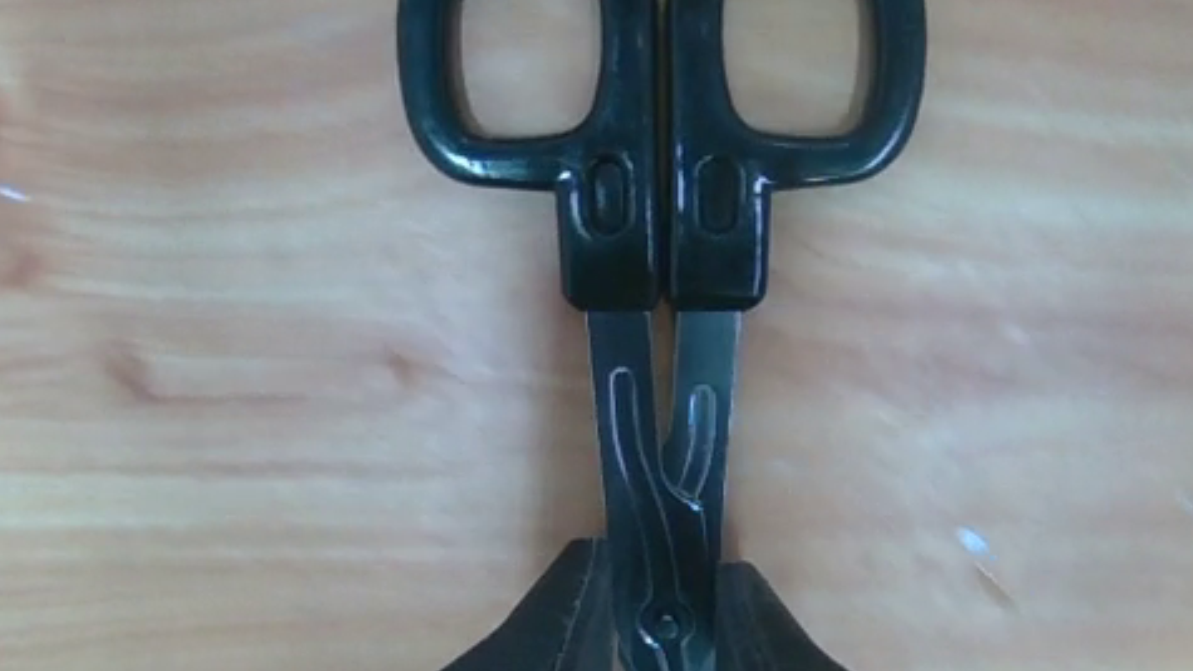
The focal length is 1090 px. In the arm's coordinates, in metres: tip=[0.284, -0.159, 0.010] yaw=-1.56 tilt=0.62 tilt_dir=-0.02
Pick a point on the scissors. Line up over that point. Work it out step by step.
Scissors: at (666, 172)
Spot straight below the gripper: (661, 580)
Gap right in the image: about 0.000 m
Gap up in the image: about 0.055 m
Image right, in the arm's axes = (cos(yaw), sin(yaw)) = (cos(-1.56), sin(-1.56)) = (0.011, -1.000)
Image up, in the arm's axes = (-sin(yaw), cos(yaw)) = (1.000, 0.011)
Move = gap right * image right + gap up * image up = 0.000 * (0.011, -1.000) + 0.055 * (1.000, 0.011) = (0.055, 0.001) m
New position = tip + move = (0.284, -0.159) + (0.055, 0.001) = (0.339, -0.158) m
Distance to move = sqrt(0.055^2 + 0.001^2) = 0.055 m
Lined up to begin with (within 0.02 m)? 0.055 >= 0.02, so no
